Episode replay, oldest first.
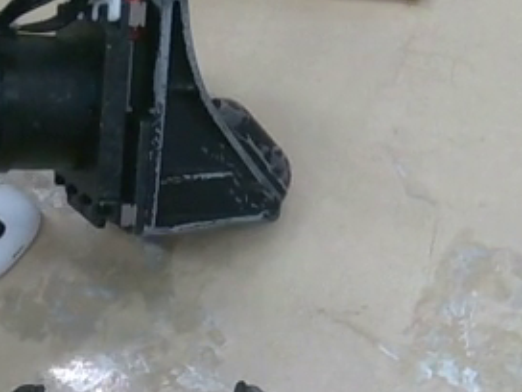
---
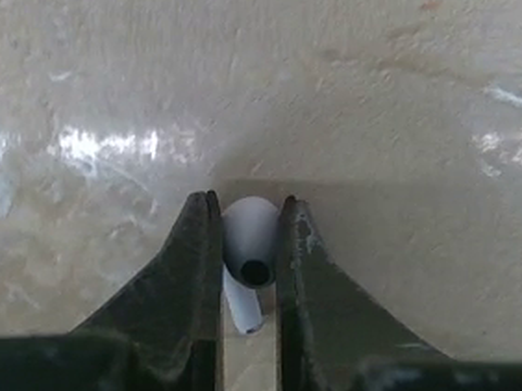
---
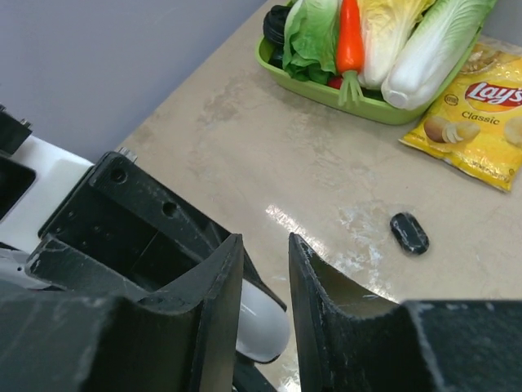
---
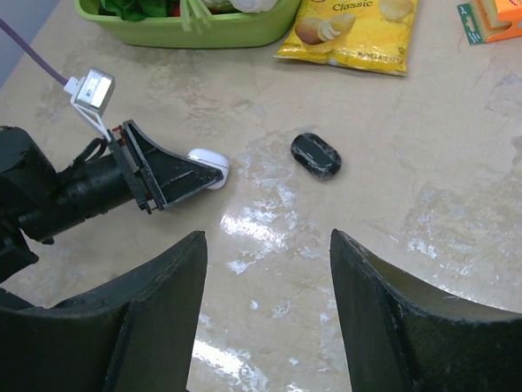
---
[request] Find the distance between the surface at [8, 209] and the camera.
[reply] The depth is 32 centimeters.
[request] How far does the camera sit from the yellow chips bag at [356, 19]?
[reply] It's about 44 centimeters away.
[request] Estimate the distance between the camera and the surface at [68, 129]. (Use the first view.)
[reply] Roughly 30 centimeters from the viewpoint.
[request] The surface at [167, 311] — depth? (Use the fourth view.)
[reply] The surface at [167, 311] sits about 9 centimeters away.
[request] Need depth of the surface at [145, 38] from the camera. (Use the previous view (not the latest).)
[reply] 65 centimeters or so.
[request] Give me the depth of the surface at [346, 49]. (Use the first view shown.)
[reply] It's 45 centimeters away.
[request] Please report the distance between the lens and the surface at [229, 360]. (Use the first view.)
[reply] That's 37 centimeters.
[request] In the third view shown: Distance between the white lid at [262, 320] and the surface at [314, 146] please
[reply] Straight line: 47 centimeters.
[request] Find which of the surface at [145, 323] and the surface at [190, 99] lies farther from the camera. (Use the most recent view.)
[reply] The surface at [190, 99], I'd say.
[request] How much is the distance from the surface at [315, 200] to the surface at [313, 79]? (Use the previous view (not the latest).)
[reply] roughly 20 centimeters
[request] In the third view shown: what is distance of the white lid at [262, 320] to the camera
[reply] I'd estimate 15 centimeters.
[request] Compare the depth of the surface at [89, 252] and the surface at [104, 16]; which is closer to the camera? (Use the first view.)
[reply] The surface at [104, 16] is the nearer one.
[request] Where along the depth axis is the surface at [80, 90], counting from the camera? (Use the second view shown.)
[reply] 15 centimeters.
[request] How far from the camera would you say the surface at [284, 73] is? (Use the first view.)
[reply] Roughly 44 centimeters from the viewpoint.
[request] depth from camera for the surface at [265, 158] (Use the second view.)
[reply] The surface at [265, 158] sits about 15 centimeters away.
